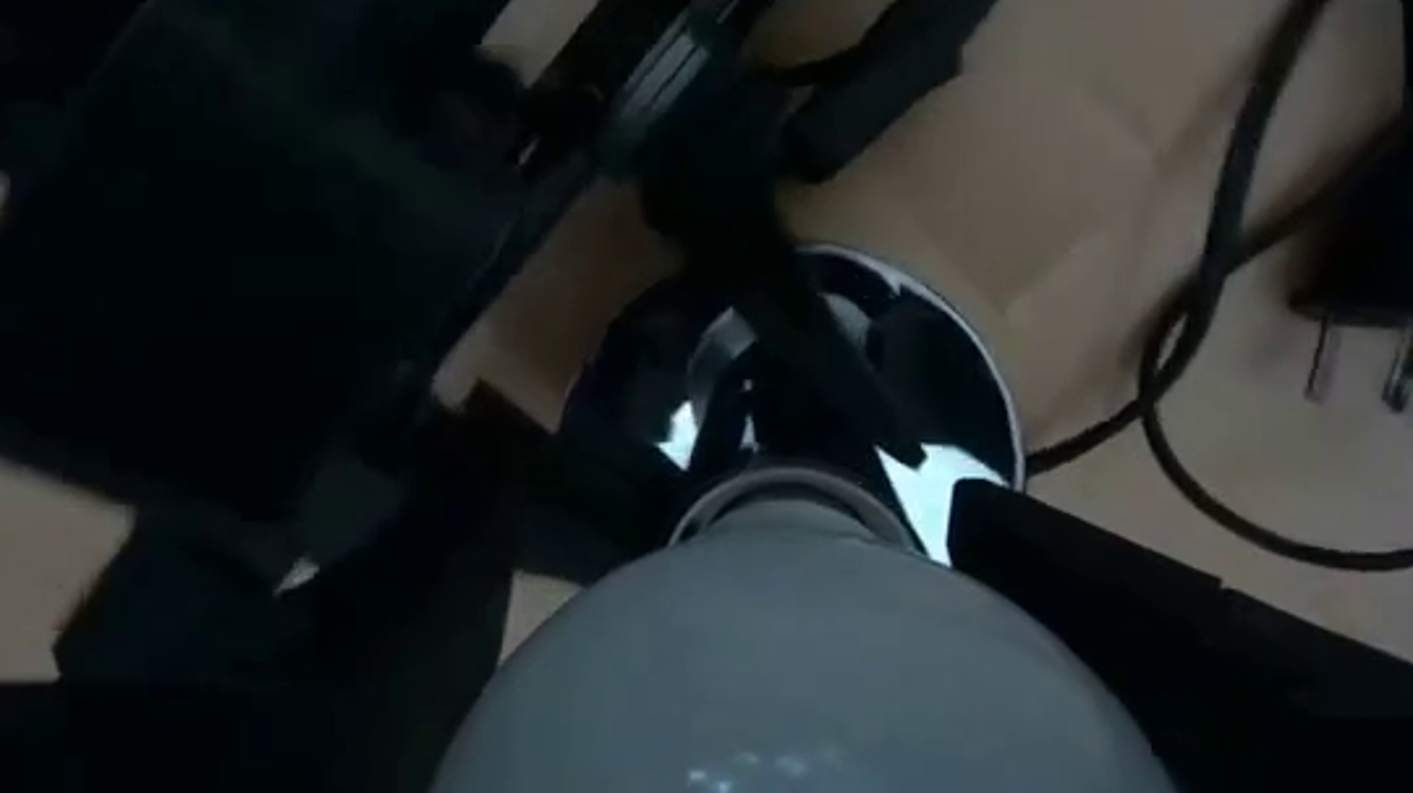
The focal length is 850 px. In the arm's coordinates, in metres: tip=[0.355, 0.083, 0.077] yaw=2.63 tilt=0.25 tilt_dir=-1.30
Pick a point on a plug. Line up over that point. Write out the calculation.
Plug: pixel (1385, 273)
Spot straight below the gripper: (733, 496)
Gap right in the image ≈ 0.127 m
Gap up in the image ≈ 0.023 m
Image right, in the arm's axes = (cos(yaw), sin(yaw)) = (cos(2.63), sin(2.63)) = (-0.872, 0.490)
Image up, in the arm's axes = (-sin(yaw), cos(yaw)) = (-0.490, -0.872)
Move = gap right × image right + gap up × image up = 0.127 × (-0.872, 0.490) + 0.023 × (-0.490, -0.872) = (-0.122, 0.042) m
New position = tip + move = (0.355, 0.083) + (-0.122, 0.042) = (0.233, 0.125) m
Distance to move = √((-0.122)² + 0.042²) = 0.129 m
Already lined up (within 0.02 m)? 0.129 ≥ 0.02, so no
